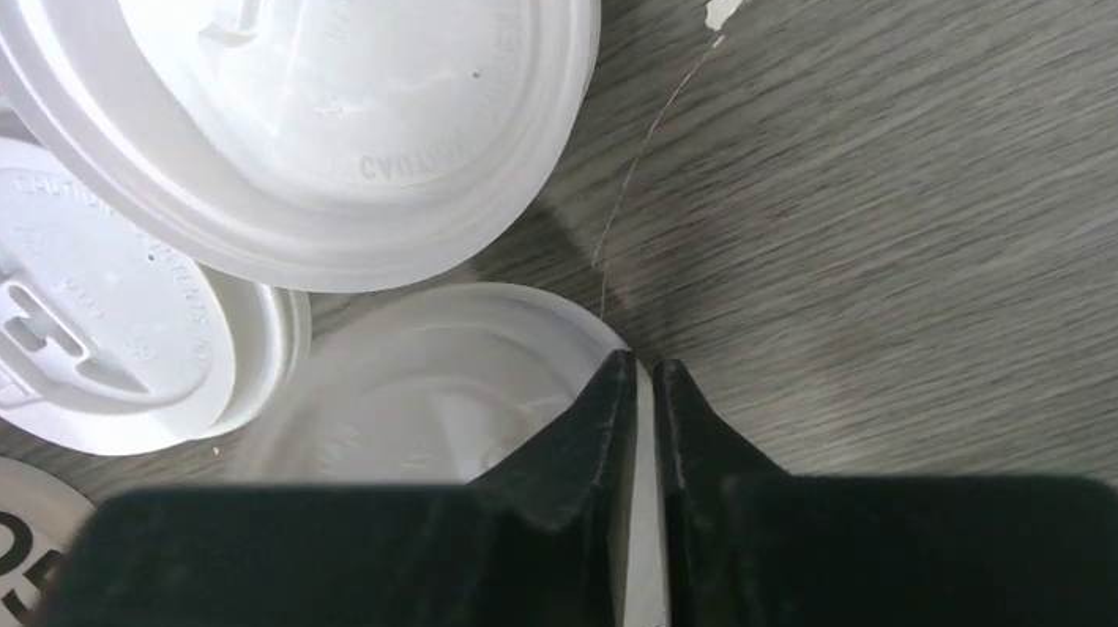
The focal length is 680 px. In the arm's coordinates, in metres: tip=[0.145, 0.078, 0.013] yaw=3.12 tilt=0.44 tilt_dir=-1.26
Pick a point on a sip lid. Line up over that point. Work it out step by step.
Sip lid: at (147, 345)
Spot straight below the gripper: (648, 359)
Gap right in the image ≈ -0.111 m
Gap up in the image ≈ 0.005 m
Image right, in the arm's axes = (cos(yaw), sin(yaw)) = (cos(3.12), sin(3.12)) = (-1.000, 0.022)
Image up, in the arm's axes = (-sin(yaw), cos(yaw)) = (-0.022, -1.000)
Move = gap right × image right + gap up × image up = -0.111 × (-1.000, 0.022) + 0.005 × (-0.022, -1.000) = (0.111, -0.007) m
New position = tip + move = (0.145, 0.078) + (0.111, -0.007) = (0.256, 0.071) m
Distance to move = √(0.111² + (-0.007)²) = 0.111 m
Already lined up (within 0.02 m)? 0.111 ≥ 0.02, so no
